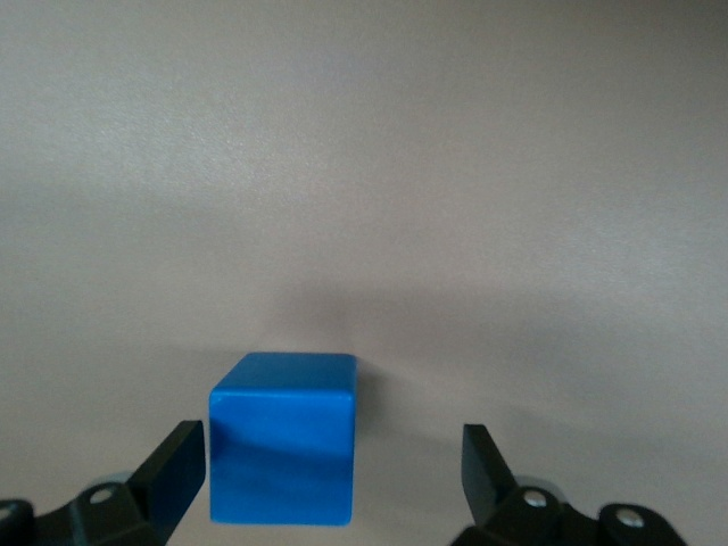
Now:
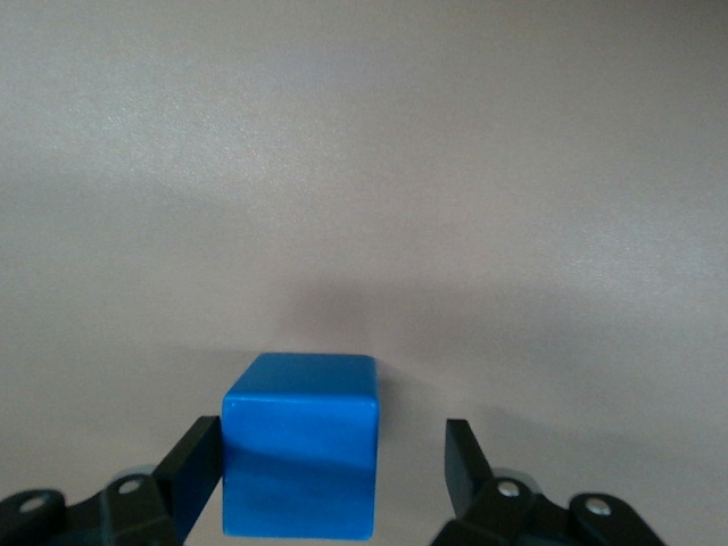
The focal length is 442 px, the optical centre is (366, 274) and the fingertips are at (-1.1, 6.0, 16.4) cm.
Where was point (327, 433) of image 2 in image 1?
[308, 425]
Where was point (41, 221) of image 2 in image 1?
[38, 229]
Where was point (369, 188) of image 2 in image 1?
[349, 195]
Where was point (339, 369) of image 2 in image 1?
[321, 366]
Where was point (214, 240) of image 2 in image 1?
[203, 246]
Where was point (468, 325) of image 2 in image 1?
[445, 325]
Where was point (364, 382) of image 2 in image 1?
[343, 378]
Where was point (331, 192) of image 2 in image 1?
[313, 200]
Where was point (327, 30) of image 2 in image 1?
[307, 48]
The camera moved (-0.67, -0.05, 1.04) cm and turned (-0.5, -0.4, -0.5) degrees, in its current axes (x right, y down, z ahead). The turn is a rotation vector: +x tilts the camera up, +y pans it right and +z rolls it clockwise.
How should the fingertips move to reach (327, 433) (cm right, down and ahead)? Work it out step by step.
In image 1: (308, 425)
Lens distortion: small
Corrected for the turn = (308, 425) rotated by (0.5, 0.4, 0.5) degrees = (310, 420)
Disparity in x = 310 - 327 = -17 px
Pixels from centre = 310 - 366 = -56 px
Depth = (focal length * move right - pixels from centre * move ahead) / disparity = (442 * (-0.67) - (-56) * 1.04) / (-17) = (-296.14 - (-58.24)) / (-17) = -237.9 / (-17) = 14.0 cm
Right of the camera = (x - centre x) * depth / focal length = (327 - 366) * 14.0 / 442 = -1.2 cm
Down from the camera = (y - centre y) * depth / focal length = (433 - 274) * 14.0 / 442 = 5.0 cm
Offset = (right, down, depth) - fingertips = (-1.2, 5.0, 14.0) - (-1.1, 6.0, 16.4) = (-0.1, -1.0, -2.4) cm
Between the fingers? maybe
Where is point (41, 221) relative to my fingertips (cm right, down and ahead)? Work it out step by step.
In image 1: (38, 229)
Lens distortion: small
Corrected for the turn = (38, 229) rotated by (0.5, 0.4, 0.5) degrees = (43, 223)
Disparity in x = 43 - 41 = 2 px, too small to triangulate
Estimated depth: about 17.5 cm
Right of the camera: about -13.1 cm
Down from the camera: about -2.2 cm
Offset = (right, down, depth) - fingertips = (-13.1, -2.2, 17.5) - (-1.1, 6.0, 16.4) = (-12.0, -8.2, 1.1) cm
Between the fingers? no
